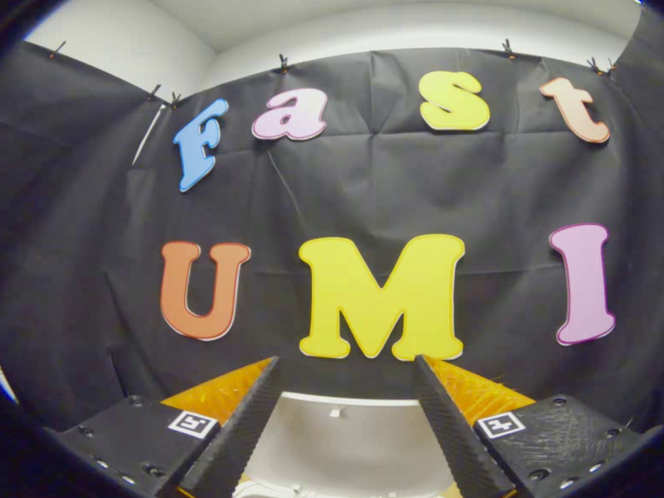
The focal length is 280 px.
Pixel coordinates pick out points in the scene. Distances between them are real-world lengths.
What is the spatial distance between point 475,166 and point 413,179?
0.15m

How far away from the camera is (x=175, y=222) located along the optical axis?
733 millimetres

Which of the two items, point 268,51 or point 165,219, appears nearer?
point 165,219

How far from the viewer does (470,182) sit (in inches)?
20.70

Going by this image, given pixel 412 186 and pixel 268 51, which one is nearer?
pixel 412 186

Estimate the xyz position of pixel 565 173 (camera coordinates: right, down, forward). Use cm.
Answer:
(53.7, -19.4, 43.1)

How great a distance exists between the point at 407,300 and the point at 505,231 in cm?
26.4

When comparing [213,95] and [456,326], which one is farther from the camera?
[213,95]

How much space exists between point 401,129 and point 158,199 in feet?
2.64

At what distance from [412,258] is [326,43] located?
4.061 feet

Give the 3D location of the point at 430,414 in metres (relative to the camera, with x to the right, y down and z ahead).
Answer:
(0.045, 0.091, 0.102)

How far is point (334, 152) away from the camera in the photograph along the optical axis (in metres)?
0.63

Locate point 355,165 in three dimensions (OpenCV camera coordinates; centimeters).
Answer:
(5.4, -22.0, 60.7)

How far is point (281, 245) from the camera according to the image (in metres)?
0.62

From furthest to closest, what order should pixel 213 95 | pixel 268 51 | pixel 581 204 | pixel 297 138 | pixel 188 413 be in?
pixel 268 51 → pixel 213 95 → pixel 297 138 → pixel 581 204 → pixel 188 413

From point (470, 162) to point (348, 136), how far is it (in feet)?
1.02

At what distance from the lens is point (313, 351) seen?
558mm

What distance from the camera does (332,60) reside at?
707 mm

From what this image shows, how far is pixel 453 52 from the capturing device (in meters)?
0.57

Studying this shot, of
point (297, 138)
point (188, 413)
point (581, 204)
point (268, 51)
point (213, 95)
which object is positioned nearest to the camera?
point (188, 413)

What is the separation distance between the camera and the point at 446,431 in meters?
0.08

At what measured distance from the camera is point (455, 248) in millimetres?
510

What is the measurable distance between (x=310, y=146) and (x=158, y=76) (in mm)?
1216
